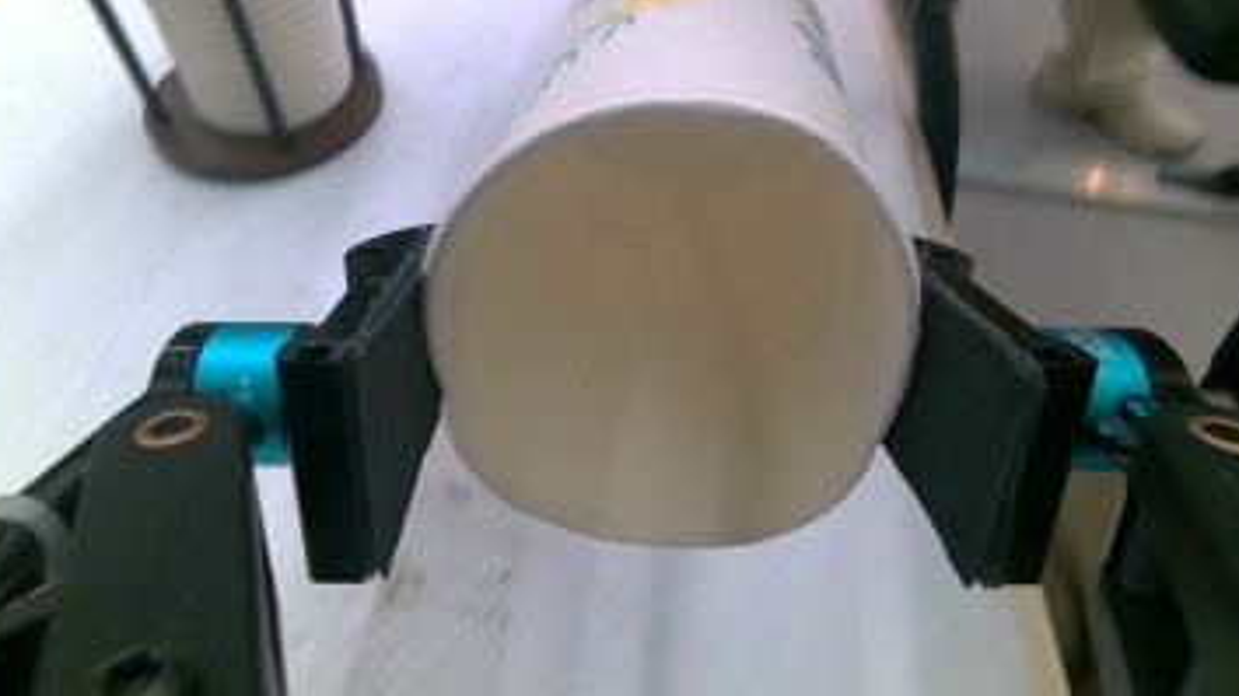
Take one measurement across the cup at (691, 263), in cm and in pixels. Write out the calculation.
True size ~ 5.0 cm
Endpoints: (501, 150), (901, 387)
Size in pixels = sqrt((901 - 501)**2 + (387 - 150)**2) = 465 px
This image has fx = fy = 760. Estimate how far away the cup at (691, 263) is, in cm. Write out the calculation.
Depth = focal length * true size / size in pixels = 760 * 5.0 / 465 = 8.2 cm
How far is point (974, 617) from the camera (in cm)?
21.0
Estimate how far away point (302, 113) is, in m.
0.331
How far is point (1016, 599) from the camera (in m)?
0.213
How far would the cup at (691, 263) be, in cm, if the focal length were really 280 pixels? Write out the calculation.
Depth = focal length * true size / size in pixels = 280 * 5.0 / 465 = 3.0 cm
